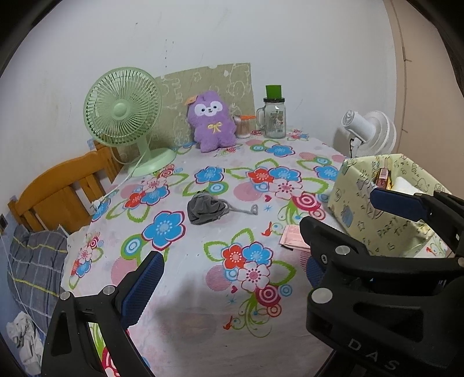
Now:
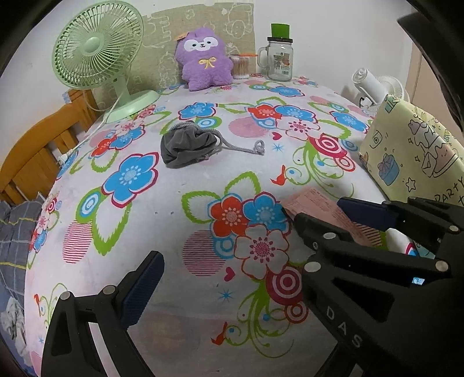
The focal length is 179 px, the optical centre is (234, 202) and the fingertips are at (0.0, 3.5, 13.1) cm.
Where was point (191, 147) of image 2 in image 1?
[208, 211]
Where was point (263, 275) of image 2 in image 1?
[253, 289]
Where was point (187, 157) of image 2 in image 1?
[206, 218]
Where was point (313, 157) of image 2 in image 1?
[292, 213]
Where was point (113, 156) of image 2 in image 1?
[146, 210]
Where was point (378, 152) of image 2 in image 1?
[340, 204]
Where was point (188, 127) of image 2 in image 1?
[205, 197]
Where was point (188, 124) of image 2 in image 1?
[205, 194]
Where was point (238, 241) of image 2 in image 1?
[239, 271]
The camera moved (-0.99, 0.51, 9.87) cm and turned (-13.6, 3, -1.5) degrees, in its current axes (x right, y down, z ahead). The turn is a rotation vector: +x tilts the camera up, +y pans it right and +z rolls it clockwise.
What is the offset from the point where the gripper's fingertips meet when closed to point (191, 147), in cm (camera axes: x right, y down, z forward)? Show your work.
In image 1: (208, 211)
Lens distortion: too large to triangulate
Depth ~ 17.7 cm
Right of the camera ~ -4.5 cm
Down from the camera ~ -5.8 cm
From the fingertips = (right, down, depth) - fingertips = (-4.5, -5.8, 17.7) - (0.0, 3.5, 13.1) = (-4.5, -9.3, 4.6) cm
Between the fingers? no
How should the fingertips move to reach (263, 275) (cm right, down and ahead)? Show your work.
In image 1: (253, 289)
Lens distortion: too large to triangulate
Depth ~ 11.8 cm
Right of the camera ~ 2.1 cm
Down from the camera ~ 5.1 cm
From the fingertips = (right, down, depth) - fingertips = (2.1, 5.1, 11.8) - (0.0, 3.5, 13.1) = (2.1, 1.6, -1.3) cm
Between the fingers? maybe
